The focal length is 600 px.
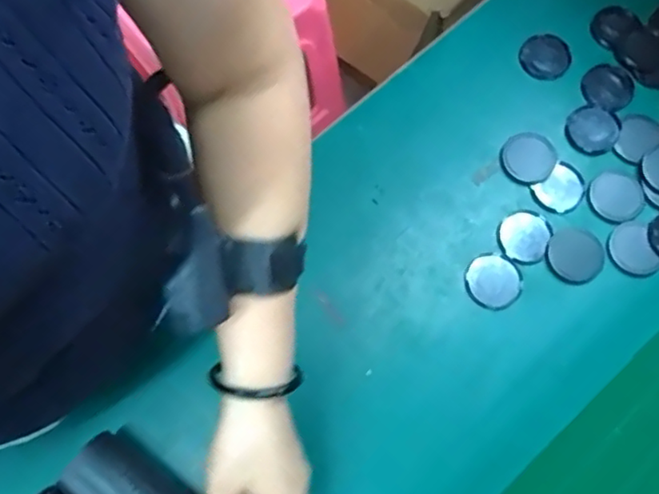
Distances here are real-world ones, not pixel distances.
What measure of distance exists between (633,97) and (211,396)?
498 millimetres

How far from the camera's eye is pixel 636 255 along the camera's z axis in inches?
21.88

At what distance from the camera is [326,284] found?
551 millimetres

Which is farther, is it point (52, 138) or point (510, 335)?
point (510, 335)

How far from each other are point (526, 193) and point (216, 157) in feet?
1.119

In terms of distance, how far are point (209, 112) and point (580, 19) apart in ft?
1.548

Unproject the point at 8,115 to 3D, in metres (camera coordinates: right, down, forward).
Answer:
(-0.099, -0.040, 0.186)

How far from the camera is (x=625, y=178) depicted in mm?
583

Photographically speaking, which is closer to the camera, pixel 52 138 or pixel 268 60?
pixel 52 138

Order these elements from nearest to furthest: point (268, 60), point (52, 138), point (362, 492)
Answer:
point (52, 138) < point (268, 60) < point (362, 492)

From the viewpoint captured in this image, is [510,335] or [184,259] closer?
[184,259]

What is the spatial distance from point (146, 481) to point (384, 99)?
40.7 cm

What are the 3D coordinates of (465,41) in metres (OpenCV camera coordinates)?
(0.139, -0.210, 0.619)

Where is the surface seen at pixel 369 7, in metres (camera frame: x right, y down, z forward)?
(0.071, -0.432, 1.089)

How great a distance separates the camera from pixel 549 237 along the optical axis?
1.848 feet

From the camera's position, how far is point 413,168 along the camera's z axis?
23.07 inches

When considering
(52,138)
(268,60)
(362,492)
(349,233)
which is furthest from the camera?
(349,233)

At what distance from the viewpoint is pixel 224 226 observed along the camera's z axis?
0.361m

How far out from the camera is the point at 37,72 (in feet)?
0.621

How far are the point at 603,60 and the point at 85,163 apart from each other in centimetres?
56.8

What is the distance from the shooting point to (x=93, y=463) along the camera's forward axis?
18.43 inches

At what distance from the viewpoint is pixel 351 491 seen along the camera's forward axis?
50.8 cm

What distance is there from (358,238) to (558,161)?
0.700 ft
